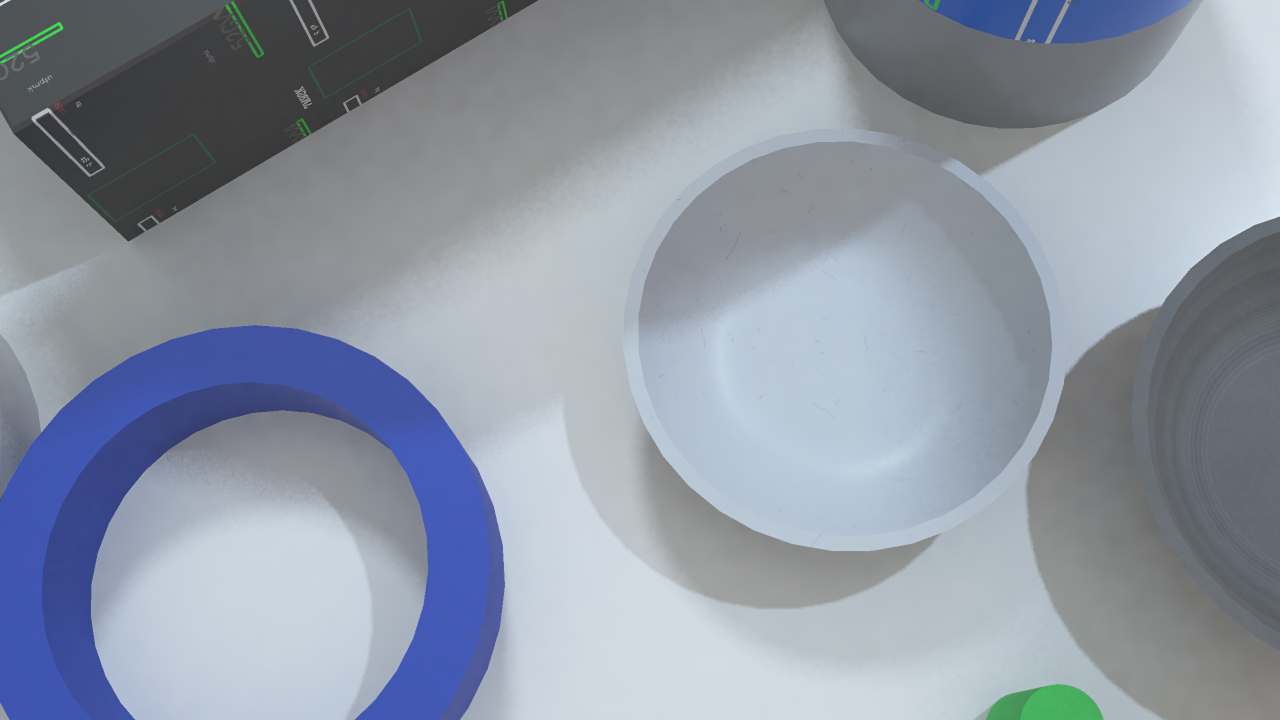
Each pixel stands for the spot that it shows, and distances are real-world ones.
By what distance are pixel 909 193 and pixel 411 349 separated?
114 millimetres

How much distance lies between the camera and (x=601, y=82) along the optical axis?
33.1cm

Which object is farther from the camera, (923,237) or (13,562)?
(923,237)

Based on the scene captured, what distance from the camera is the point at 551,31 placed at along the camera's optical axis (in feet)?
1.098

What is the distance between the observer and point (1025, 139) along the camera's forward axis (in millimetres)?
324

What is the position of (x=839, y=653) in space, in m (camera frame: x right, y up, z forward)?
(0.041, -0.061, 0.294)

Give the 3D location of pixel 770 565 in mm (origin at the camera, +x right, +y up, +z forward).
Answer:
(27, -43, 299)

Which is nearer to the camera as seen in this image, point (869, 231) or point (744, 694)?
point (744, 694)

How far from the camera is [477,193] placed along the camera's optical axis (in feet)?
1.064

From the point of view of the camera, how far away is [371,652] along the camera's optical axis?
0.974 feet

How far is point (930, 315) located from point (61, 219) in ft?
0.647

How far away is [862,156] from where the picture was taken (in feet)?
0.994

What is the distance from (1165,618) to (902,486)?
0.061 meters

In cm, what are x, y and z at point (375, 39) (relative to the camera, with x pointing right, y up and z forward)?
(-5.8, 7.0, 31.1)

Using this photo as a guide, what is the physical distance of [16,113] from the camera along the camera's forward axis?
0.878 feet

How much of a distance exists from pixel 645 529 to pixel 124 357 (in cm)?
12.2

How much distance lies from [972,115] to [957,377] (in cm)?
6.2

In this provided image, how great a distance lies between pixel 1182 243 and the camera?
1.036ft

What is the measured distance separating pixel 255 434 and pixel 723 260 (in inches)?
4.28

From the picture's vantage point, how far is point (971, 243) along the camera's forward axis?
30.3 centimetres

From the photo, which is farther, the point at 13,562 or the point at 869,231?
the point at 869,231
